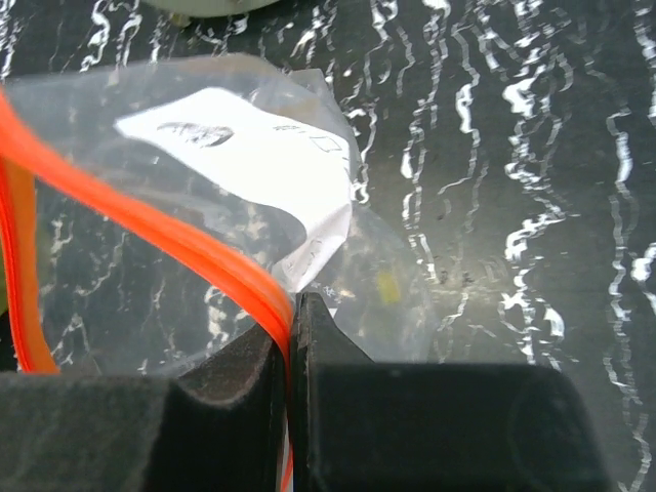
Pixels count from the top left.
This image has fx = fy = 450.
> Which has more distance from the camera: pixel (426,118) or pixel (482,454)?
a: pixel (482,454)
b: pixel (426,118)
b
> What's the distance to pixel (398,272) from the camera position?
a: 41.5 cm
b: 87.8 cm
a
> how far apart pixel (213,341) and pixel (398,272)
a: 8.9 cm
b: 18.7 cm
c: 83.9 cm
d: 39.6 cm
b
> How far is pixel (49,339) from where the picture was taken?
a: 190.8 cm
b: 44.2 cm
c: 91.9 cm
b
